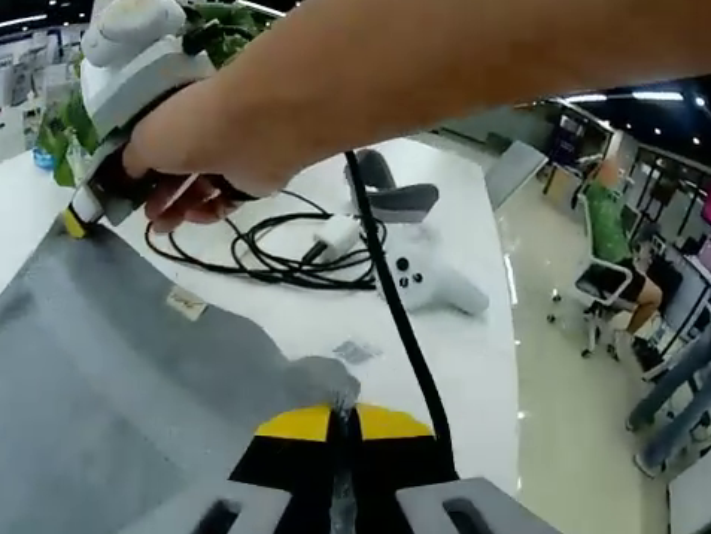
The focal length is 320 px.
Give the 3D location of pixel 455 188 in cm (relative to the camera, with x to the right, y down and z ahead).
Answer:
(27.7, -21.7, 82.9)

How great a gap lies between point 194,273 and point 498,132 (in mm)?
6822

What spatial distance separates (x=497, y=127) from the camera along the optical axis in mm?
5648

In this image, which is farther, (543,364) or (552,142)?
(552,142)

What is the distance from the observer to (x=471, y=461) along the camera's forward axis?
0.20m

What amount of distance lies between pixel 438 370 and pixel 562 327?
7.218 feet

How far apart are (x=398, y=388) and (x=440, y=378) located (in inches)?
1.77

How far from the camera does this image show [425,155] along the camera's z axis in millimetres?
1132

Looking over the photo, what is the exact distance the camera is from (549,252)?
117.20 inches

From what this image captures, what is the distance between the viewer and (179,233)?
0.36 metres

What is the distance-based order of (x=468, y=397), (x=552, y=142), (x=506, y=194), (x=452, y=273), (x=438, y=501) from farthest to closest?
(x=552, y=142)
(x=506, y=194)
(x=452, y=273)
(x=468, y=397)
(x=438, y=501)

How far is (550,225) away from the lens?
3.76 m

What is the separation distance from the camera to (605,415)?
4.184 feet

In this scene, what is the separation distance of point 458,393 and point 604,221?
1773 mm

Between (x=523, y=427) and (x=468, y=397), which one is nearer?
(x=468, y=397)

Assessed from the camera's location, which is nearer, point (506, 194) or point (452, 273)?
point (452, 273)

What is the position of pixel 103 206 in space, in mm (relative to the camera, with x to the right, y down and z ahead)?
(-165, -39, 155)

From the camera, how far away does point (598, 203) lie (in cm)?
138.6

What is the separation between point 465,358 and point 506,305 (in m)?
0.14

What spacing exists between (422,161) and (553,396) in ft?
4.67

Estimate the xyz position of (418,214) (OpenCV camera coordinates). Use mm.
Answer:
(98, -83, 484)

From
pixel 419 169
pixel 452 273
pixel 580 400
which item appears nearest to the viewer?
pixel 452 273

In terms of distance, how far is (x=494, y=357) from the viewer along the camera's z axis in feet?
1.01
